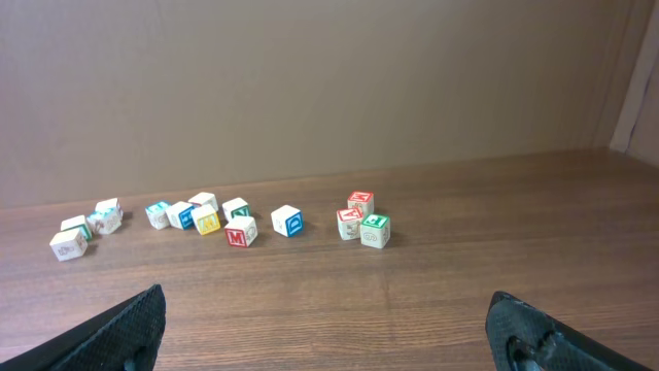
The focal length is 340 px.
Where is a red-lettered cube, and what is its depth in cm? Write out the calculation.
Pixel: (348, 215)
Endpoints: (350, 208), (350, 239)
Apparent size = 239 - 208 = 31 px
Actual size: about 4.1 cm
Depth = focal length * actual size / apparent size = 340 * 4.1 / 31 = 45.0 cm
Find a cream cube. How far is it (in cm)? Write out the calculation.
Pixel: (67, 242)
Endpoints: (62, 232), (75, 257)
Apparent size = sqrt((75 - 62)^2 + (257 - 232)^2) = 28 px
Actual size: about 3.9 cm
Depth = focal length * actual size / apparent size = 340 * 3.9 / 28 = 47.4 cm
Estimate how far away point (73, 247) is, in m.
0.465
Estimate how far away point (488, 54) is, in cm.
56.1
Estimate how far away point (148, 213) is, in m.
0.515
